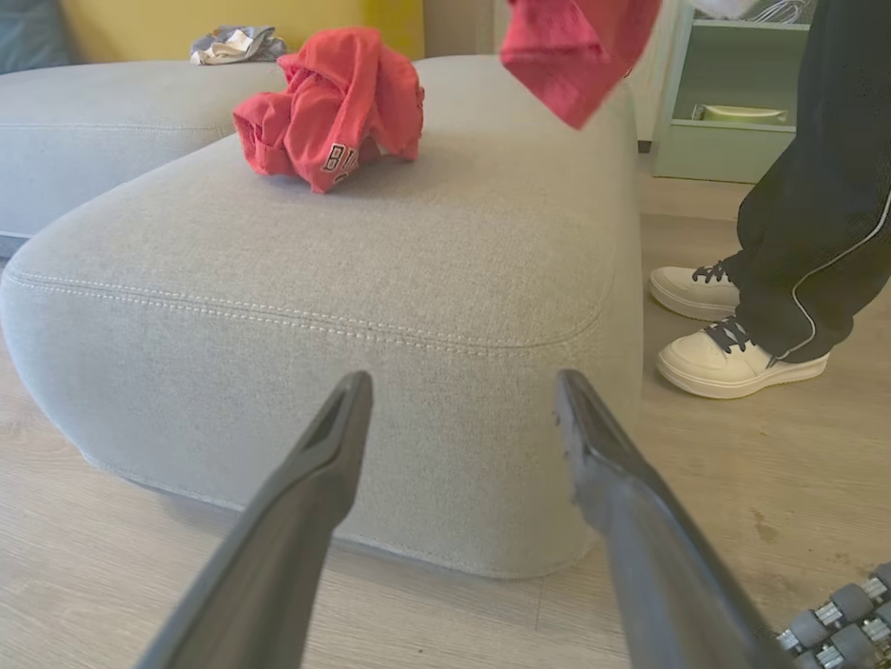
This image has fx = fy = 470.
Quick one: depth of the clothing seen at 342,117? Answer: 342 millimeters
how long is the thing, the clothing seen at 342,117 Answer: 157 millimeters
